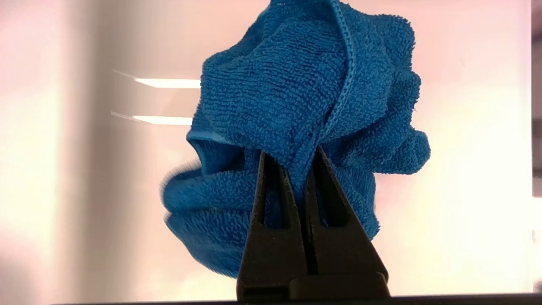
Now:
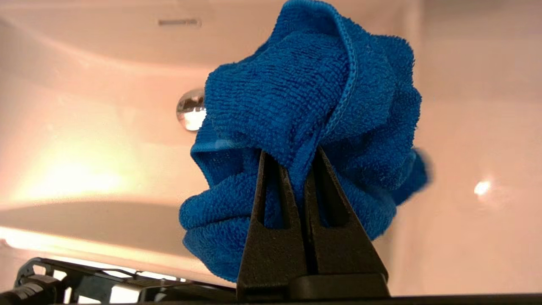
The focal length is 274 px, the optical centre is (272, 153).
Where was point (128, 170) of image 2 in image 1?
out of view
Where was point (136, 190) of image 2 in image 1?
out of view
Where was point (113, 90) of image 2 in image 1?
out of view
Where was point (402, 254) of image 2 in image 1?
[128, 273]
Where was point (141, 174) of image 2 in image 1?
out of view
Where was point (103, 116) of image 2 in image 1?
out of view
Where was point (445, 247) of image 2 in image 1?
[178, 259]
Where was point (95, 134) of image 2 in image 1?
out of view
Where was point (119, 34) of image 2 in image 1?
out of view
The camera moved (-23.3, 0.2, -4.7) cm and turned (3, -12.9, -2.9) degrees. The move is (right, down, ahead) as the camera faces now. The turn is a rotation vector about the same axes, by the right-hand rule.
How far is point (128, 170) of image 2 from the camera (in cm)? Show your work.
Same point in image 1: out of view, so can't triangulate
Depth ≈ 46.5 cm
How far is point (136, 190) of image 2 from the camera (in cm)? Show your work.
Same point in image 1: out of view, so can't triangulate
Depth ≈ 45.6 cm
